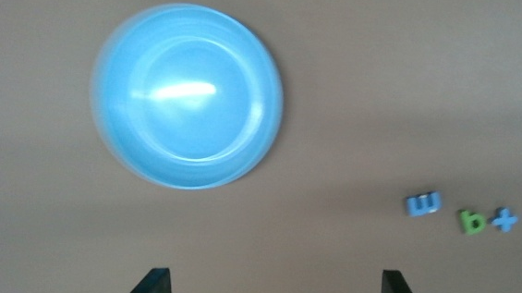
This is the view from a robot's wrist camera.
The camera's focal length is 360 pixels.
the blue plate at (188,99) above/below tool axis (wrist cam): Up by 10.3 centimeters.
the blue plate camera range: 40.8 centimeters.
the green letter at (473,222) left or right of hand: Right.
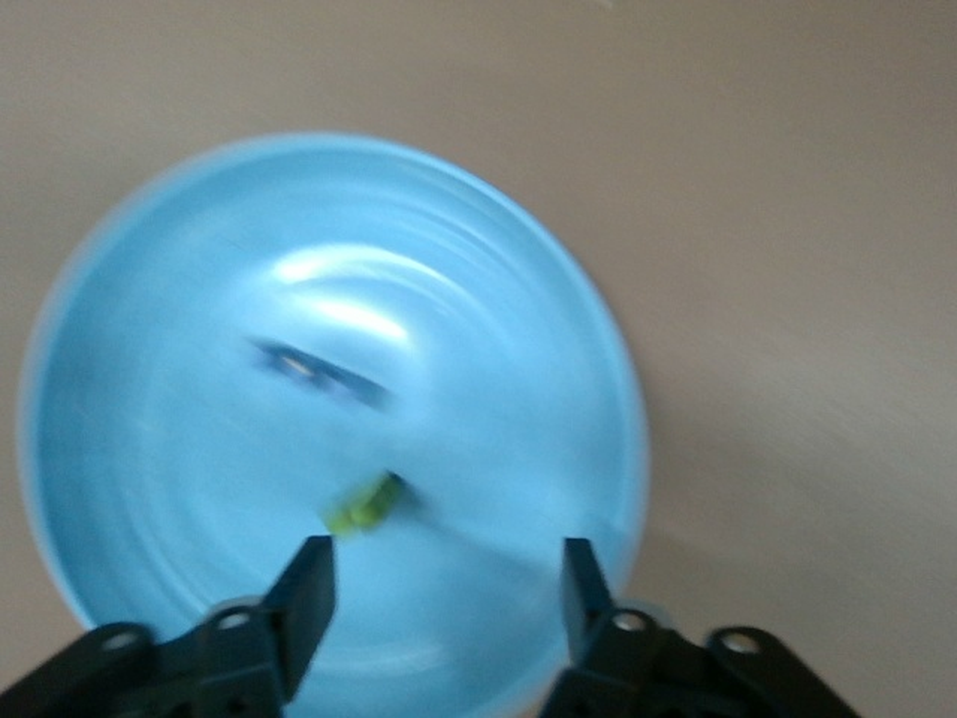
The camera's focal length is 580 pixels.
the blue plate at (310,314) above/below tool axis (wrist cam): Up by 7.6 centimeters.
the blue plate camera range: 20.0 centimeters.
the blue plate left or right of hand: Left.
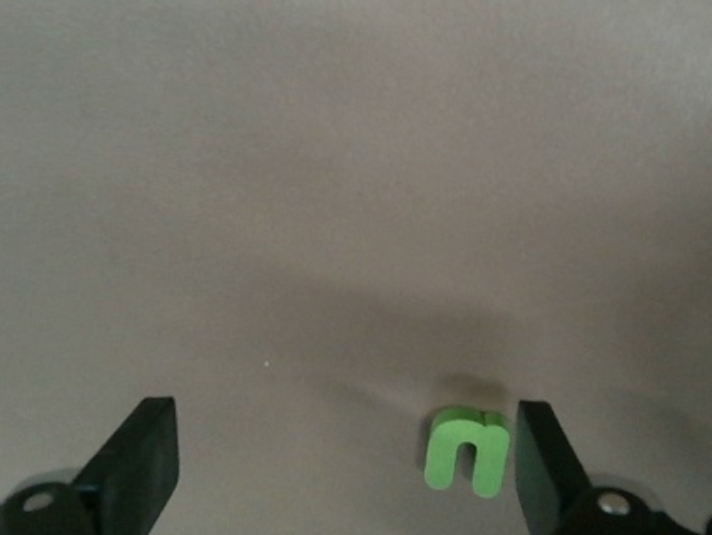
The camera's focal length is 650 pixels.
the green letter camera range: 18.9 centimeters.
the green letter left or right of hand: Right.
